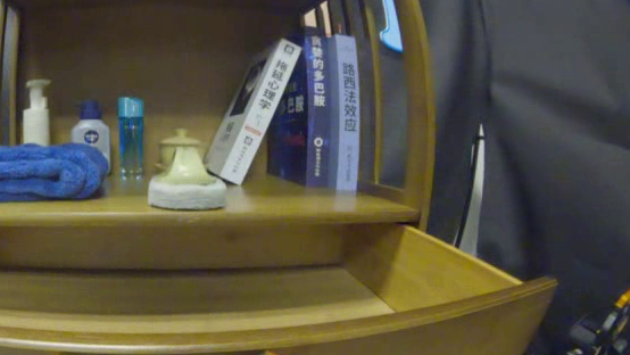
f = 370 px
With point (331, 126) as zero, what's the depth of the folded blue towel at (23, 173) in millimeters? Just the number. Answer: -270
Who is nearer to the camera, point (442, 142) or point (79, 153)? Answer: point (79, 153)
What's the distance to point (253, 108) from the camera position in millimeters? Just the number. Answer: 512
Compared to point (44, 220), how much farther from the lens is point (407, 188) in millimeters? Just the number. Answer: 185
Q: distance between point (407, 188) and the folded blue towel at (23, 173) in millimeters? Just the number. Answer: 421
